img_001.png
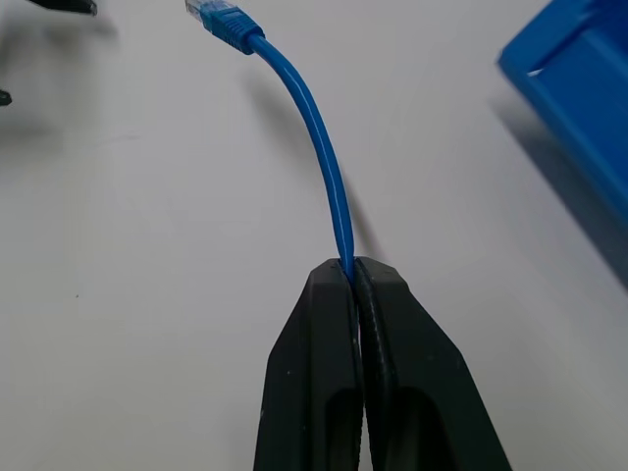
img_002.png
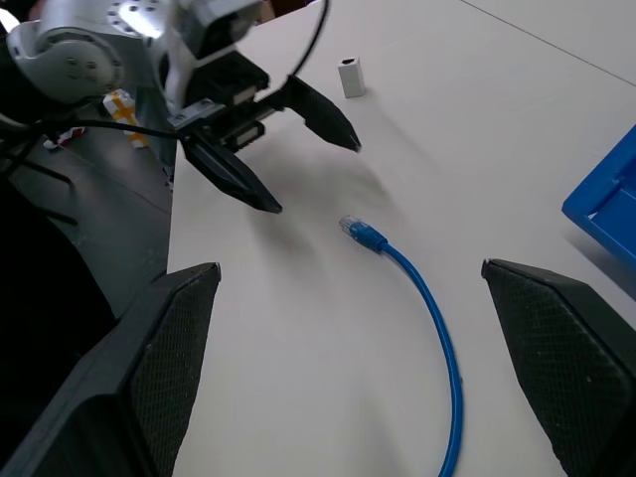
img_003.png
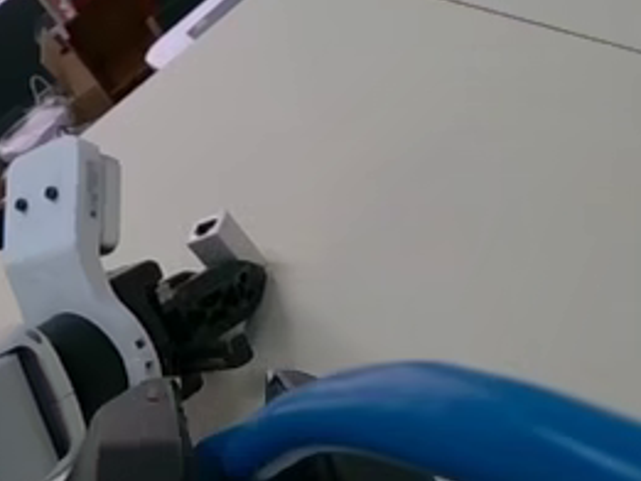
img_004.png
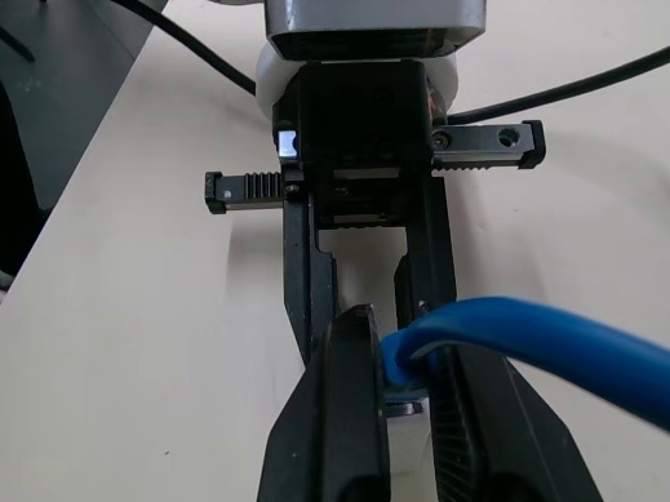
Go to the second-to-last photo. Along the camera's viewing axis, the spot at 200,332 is 15.6 inches out.
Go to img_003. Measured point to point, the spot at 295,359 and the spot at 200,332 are 1.6 inches apart.
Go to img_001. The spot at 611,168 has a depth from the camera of 5.1 inches.
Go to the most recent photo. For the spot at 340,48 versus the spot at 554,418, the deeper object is the spot at 340,48.
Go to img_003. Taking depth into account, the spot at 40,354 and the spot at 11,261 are 2.1 inches apart.
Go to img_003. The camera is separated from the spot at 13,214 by 13.8 inches.
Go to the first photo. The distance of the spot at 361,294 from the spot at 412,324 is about 0.6 inches.
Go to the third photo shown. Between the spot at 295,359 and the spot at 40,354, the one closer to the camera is the spot at 40,354.
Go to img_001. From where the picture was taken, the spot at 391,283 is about 3.1 inches away.
